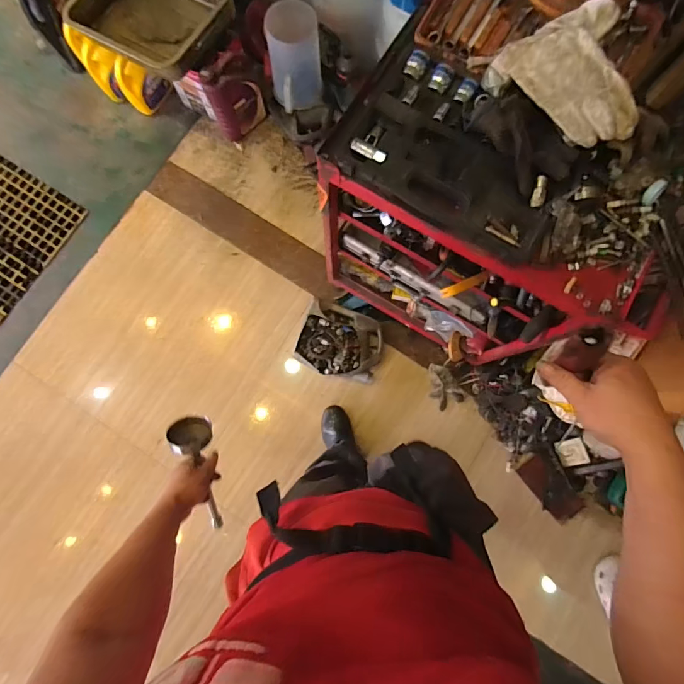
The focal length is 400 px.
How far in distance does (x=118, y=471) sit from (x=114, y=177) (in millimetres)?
1198

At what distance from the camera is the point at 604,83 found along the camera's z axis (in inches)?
24.93

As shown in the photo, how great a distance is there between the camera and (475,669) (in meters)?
0.250

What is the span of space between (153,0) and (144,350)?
1329 mm

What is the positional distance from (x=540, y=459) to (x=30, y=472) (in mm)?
1860

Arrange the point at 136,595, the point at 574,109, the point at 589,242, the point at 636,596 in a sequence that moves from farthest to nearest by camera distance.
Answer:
the point at 589,242
the point at 574,109
the point at 136,595
the point at 636,596

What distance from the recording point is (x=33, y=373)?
58.43 inches

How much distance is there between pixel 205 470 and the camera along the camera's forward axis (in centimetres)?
67.0

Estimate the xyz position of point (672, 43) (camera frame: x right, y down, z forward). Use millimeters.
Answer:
(664, -599, 799)

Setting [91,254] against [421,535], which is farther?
[91,254]

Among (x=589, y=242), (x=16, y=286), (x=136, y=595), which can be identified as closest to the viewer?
(x=136, y=595)

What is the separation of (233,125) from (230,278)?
608 mm

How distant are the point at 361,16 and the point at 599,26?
104.6 cm

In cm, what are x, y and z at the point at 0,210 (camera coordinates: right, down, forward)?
(-145.2, -56.1, 168.9)

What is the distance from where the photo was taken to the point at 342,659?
0.260 meters

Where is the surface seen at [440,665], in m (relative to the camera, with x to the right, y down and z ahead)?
(0.063, 0.208, 0.255)

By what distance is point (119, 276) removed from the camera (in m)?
1.581

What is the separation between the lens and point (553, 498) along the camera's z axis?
1.419 metres

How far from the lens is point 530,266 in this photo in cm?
68.7

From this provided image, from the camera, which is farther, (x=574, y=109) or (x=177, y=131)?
(x=177, y=131)

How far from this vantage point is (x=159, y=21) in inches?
58.77

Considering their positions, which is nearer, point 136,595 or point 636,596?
point 636,596

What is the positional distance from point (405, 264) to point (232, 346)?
76.6 cm
